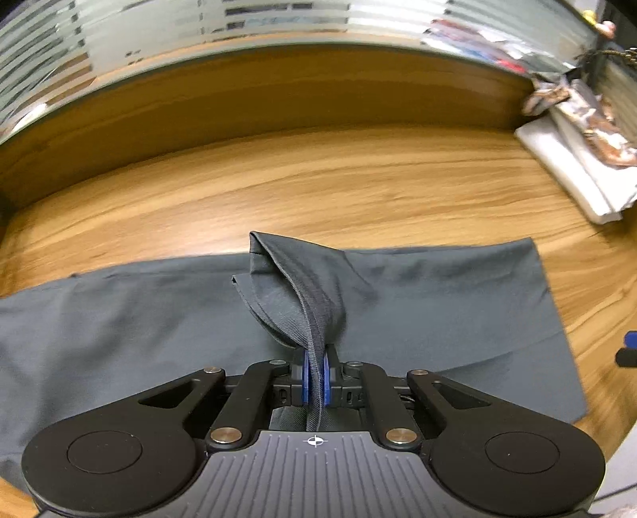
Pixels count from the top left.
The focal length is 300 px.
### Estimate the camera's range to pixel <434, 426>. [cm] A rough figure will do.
About 7 cm from the camera.

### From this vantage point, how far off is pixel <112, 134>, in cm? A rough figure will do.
Looks like 27 cm.

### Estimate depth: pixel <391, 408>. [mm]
Roughly 70 mm from the viewpoint.

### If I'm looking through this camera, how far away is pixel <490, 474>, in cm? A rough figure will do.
Roughly 4 cm.

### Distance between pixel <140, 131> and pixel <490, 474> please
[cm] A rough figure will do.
Roughly 42 cm.

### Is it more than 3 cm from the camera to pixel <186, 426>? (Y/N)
Y.

